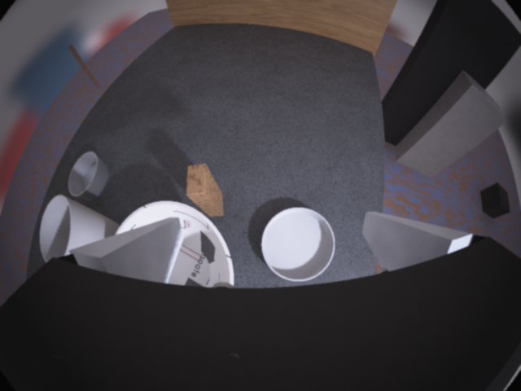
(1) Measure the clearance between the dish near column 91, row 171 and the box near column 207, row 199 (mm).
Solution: 214 millimeters
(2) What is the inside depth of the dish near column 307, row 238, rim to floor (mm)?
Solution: 17 millimeters
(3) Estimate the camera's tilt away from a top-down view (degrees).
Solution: 19 degrees
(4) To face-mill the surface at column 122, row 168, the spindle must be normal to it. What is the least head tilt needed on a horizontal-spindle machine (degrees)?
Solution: 90 degrees
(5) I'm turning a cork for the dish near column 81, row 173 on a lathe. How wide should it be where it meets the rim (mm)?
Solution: 85 millimeters
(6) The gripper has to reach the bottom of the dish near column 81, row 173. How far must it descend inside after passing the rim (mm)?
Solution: 35 millimeters
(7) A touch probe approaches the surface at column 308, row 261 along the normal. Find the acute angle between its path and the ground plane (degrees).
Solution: 90 degrees
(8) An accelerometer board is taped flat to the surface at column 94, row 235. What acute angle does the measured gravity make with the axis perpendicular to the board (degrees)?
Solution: 88 degrees
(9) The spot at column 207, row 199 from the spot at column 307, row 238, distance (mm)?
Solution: 143 millimeters
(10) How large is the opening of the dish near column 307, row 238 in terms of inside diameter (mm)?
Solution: 92 millimeters
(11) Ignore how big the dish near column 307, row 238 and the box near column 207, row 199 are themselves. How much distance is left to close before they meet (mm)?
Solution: 61 millimeters
